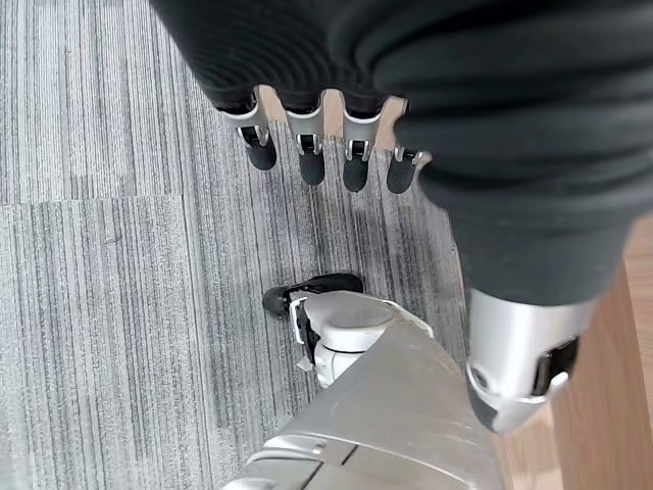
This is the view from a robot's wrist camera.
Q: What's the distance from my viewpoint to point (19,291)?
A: 0.498 meters
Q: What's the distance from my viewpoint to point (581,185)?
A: 0.049 meters
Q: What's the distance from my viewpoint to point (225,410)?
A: 0.545 meters
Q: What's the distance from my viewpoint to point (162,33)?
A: 0.576 meters
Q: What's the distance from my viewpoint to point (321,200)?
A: 0.609 meters
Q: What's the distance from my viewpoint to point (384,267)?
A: 0.625 meters
